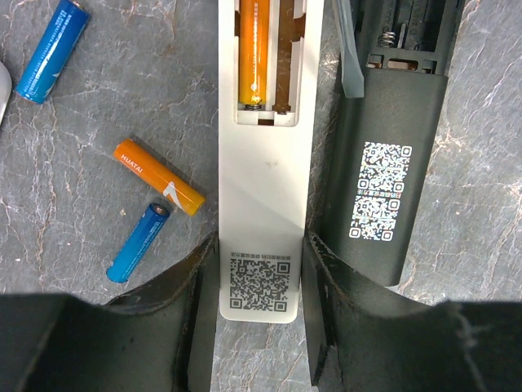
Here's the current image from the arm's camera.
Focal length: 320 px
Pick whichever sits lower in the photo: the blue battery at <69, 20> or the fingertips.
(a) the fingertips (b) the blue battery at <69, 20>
(a) the fingertips
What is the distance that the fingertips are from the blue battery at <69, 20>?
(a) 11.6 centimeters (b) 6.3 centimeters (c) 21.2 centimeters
(a) 11.6 centimeters
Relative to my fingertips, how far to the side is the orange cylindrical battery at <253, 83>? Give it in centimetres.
left 0.2 centimeters
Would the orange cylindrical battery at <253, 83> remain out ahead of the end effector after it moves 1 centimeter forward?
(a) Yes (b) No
(a) Yes
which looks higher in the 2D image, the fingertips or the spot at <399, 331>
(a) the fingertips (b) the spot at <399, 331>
(a) the fingertips
